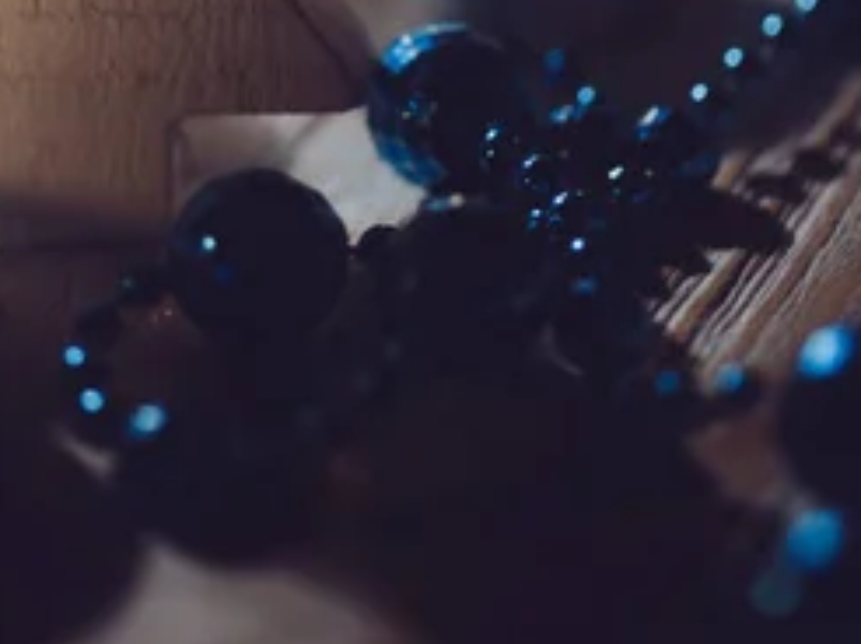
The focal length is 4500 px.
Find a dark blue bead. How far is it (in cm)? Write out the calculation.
Position in the image: (257, 257)
Opposite edges: (169, 260), (348, 250)
Span in the image = sqrt((348 - 169)^2 + (260 - 250)^2) = 179 px
Real span: about 1.3 cm
Distance from the camera = focal length * real span / span in the image = 4500 * 1.3 / 179 = 32.7 cm
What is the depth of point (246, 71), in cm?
35.6
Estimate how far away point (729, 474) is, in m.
0.326
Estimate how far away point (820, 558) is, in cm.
30.6
